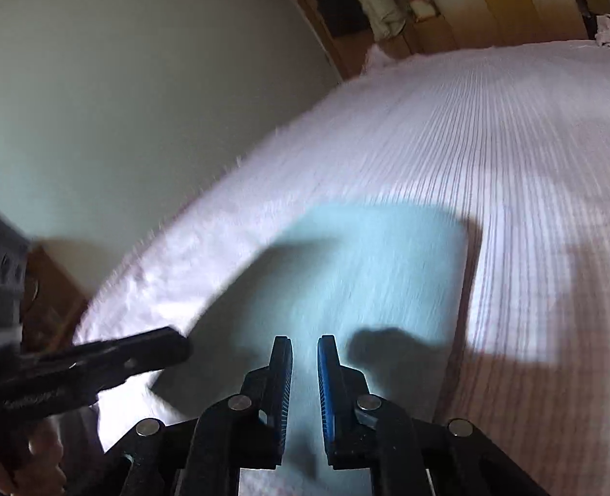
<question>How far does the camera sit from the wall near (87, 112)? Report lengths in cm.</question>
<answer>126.0</answer>
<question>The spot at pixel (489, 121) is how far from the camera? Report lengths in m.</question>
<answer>0.368</answer>
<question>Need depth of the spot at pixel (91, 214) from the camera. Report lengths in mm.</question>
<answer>1339</answer>
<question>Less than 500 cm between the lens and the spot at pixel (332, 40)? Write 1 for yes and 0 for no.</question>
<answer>1</answer>
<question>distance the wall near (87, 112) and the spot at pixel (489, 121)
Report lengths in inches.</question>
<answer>75.0</answer>
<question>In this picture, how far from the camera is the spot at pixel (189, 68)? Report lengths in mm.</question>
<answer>1803</answer>
